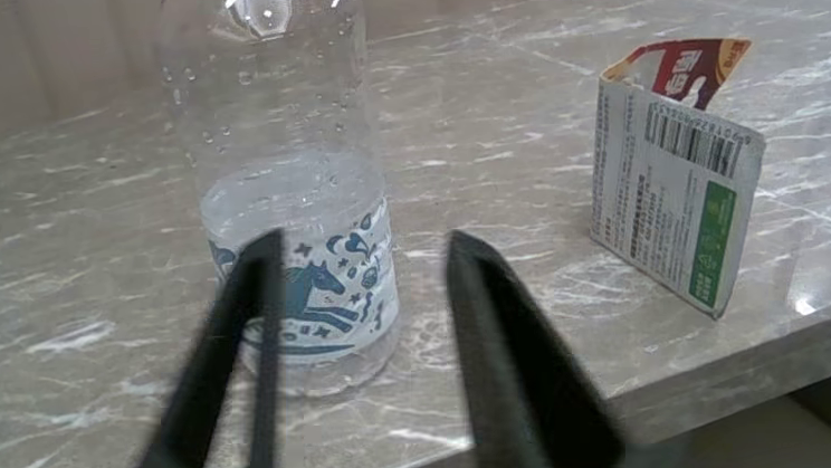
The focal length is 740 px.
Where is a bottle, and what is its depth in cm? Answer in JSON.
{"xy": [261, 9], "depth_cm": 21.1}
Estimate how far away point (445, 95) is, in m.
0.546
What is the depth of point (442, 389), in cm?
28.5
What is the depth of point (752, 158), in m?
0.255
